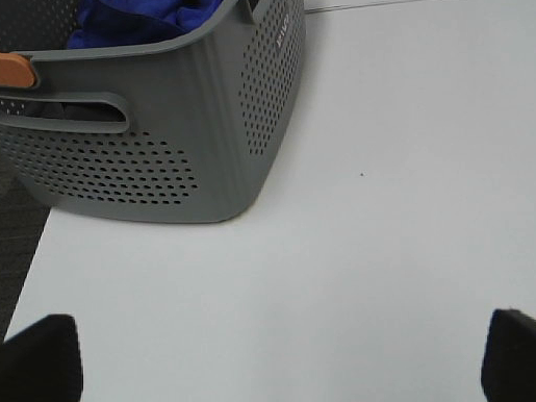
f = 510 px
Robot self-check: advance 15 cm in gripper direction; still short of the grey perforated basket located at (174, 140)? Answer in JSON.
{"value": true}
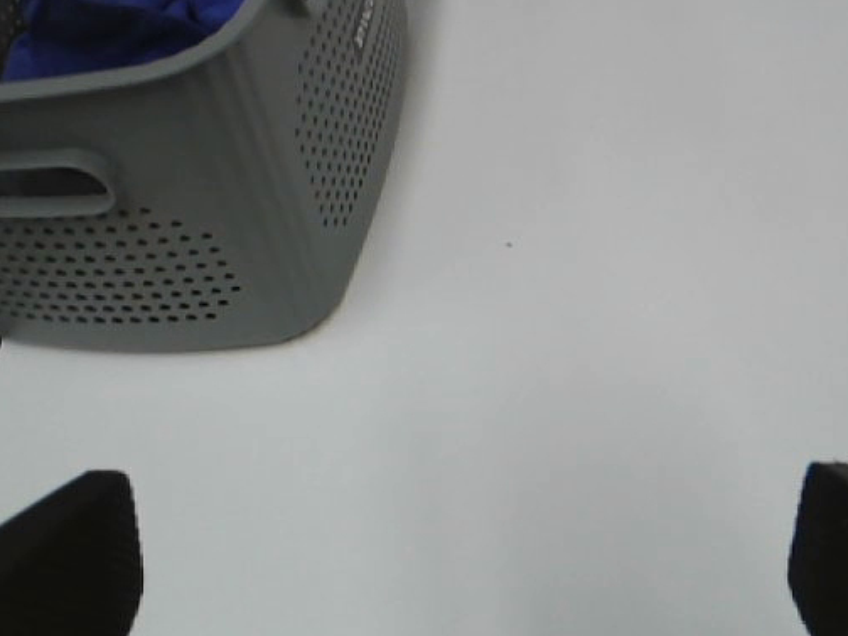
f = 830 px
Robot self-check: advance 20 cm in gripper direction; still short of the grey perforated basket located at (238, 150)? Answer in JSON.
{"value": true}
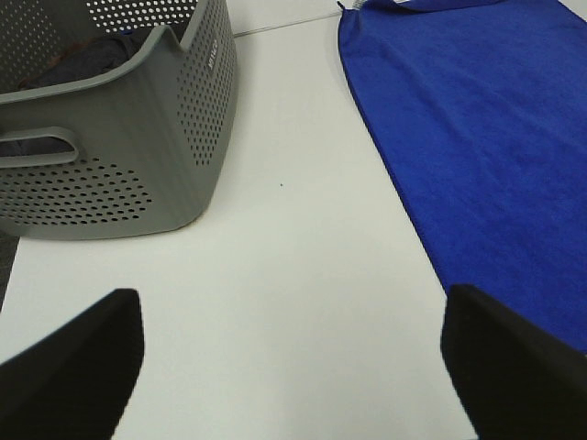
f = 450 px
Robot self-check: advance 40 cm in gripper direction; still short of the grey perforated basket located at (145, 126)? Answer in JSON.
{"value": false}
